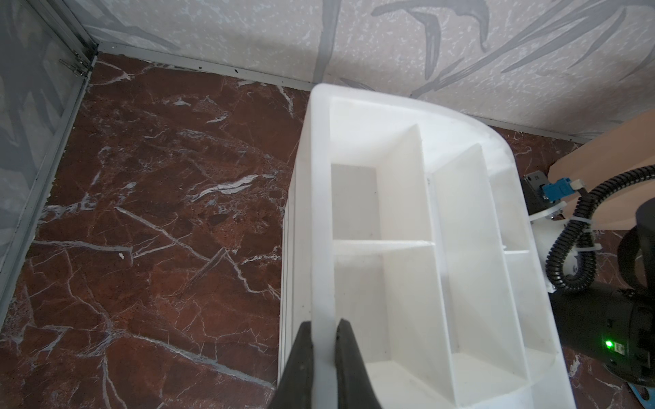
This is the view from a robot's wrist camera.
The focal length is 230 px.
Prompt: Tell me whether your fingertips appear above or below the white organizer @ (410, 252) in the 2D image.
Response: below

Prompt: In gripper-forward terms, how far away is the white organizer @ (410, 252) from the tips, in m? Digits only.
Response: 0.043

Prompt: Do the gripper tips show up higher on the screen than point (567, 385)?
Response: yes

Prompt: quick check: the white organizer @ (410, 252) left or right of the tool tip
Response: right

